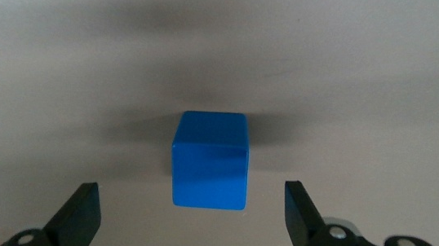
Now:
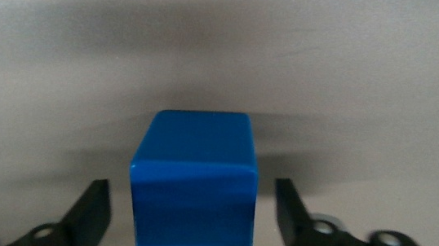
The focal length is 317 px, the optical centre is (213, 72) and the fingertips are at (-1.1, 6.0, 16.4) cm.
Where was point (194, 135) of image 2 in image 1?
[209, 127]
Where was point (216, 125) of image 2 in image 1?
[223, 121]
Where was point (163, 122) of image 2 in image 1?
[188, 119]
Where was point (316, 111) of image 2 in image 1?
[293, 112]
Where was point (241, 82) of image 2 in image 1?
[240, 93]
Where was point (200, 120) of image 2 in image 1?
[212, 117]
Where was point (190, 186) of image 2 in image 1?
[208, 158]
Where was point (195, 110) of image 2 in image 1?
[209, 111]
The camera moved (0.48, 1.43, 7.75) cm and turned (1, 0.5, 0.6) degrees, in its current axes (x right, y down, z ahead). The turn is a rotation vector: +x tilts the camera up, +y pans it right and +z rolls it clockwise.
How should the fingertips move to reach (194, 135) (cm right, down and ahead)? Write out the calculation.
Same point in image 1: (209, 127)
Lens distortion: small
With the camera's turn undone = (209, 127) rotated by (-1, -0.5, -0.6) degrees = (207, 133)
Shift in x = 207 - 194 = 13 px
Pixels from centre = 207 - 213 = -6 px
Depth = (focal length · move right - pixels from centre · move ahead) / shift = (317 · 0.48 - (-6) · 7.75) / 13 = (152.16 - (-46.5)) / 13 = 198.66 / 13 = 15.3 cm
Right of the camera = (x - centre x) · depth / focal length = (194 - 213) · 15.3 / 317 = -0.9 cm
Down from the camera = (y - centre y) · depth / focal length = (135 - 72) · 15.3 / 317 = 3.0 cm
From the fingertips = (right, down, depth) - fingertips = (-0.9, 3.0, 15.3) - (-1.1, 6.0, 16.4) = (0.2, -3.0, -1.1) cm
Is that point where the fingertips would close? no
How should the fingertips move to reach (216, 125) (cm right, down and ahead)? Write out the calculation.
Same point in image 1: (223, 121)
Lens distortion: small
With the camera's turn undone = (223, 121) rotated by (-1, -0.5, -0.6) degrees = (221, 127)
Shift in x = 221 - 216 = 5 px, too small to triangulate
Depth by eye ≈ 15.6 cm
Right of the camera = (x - centre x) · depth / focal length = (216 - 213) · 15.6 / 317 = 0.1 cm
Down from the camera = (y - centre y) · depth / focal length = (125 - 72) · 15.6 / 317 = 2.6 cm
From the fingertips = (right, down, depth) - fingertips = (0.1, 2.6, 15.6) - (-1.1, 6.0, 16.4) = (1.2, -3.4, -0.8) cm
Is that point where the fingertips would close? no
